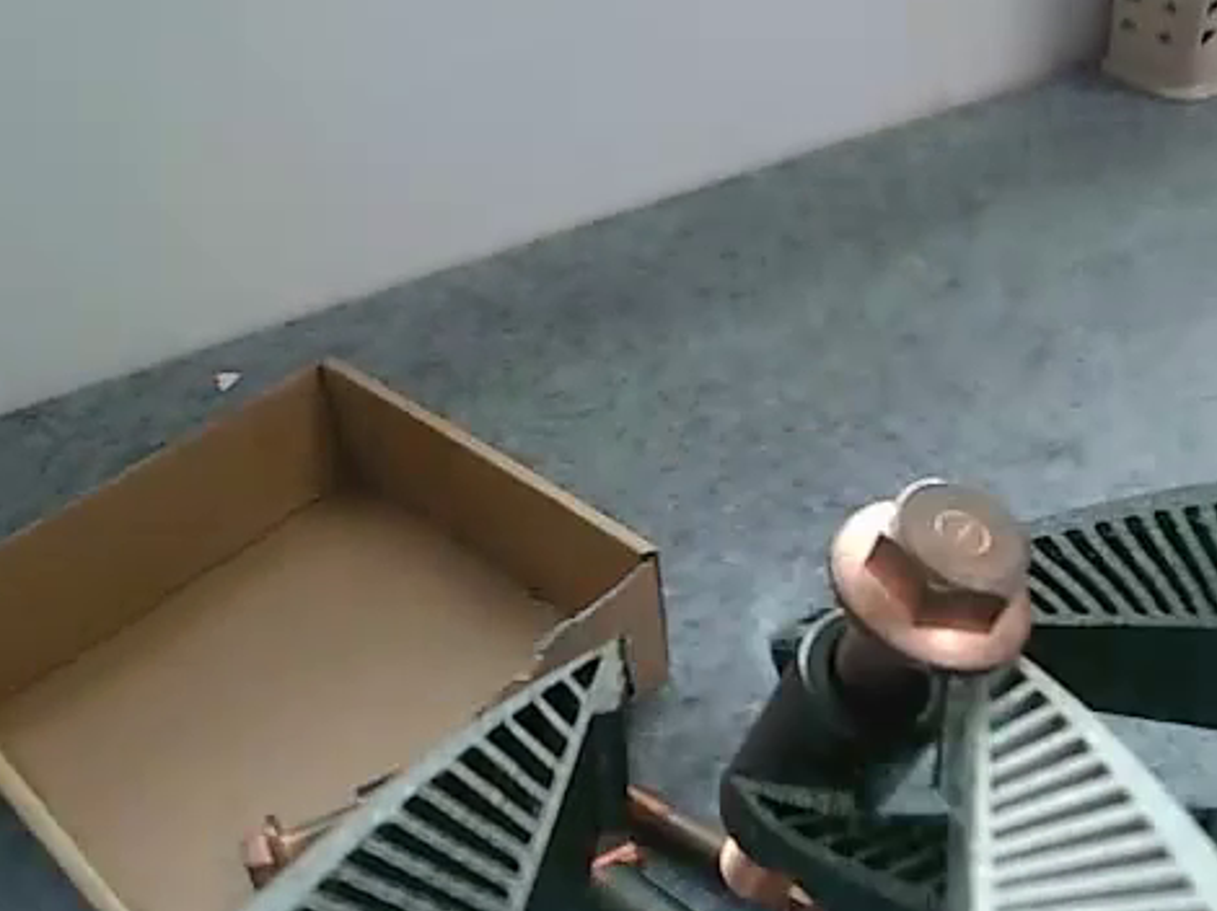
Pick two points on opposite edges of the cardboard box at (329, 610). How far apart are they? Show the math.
Real size ~ 14.5 cm
Endpoints: (9, 799), (546, 483)
Size in pixels = sqrt((546 - 9)**2 + (799 - 483)**2) = 623 px
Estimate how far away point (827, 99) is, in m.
0.592
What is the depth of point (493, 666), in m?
0.321
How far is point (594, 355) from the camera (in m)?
0.419
